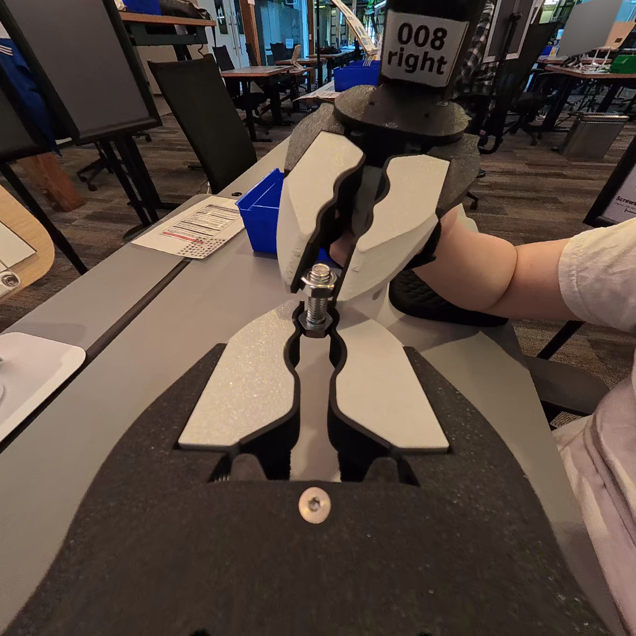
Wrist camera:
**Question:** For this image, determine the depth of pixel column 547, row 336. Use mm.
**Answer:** It's 1302 millimetres away.

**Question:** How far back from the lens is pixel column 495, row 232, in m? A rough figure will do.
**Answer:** That's 1.98 metres.

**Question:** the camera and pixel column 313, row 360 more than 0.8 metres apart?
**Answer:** nope

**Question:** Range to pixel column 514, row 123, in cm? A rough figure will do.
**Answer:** Approximately 365 centimetres.

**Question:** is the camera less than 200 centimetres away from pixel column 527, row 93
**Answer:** nope

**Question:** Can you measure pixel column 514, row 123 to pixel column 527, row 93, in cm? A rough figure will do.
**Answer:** Just about 32 centimetres.

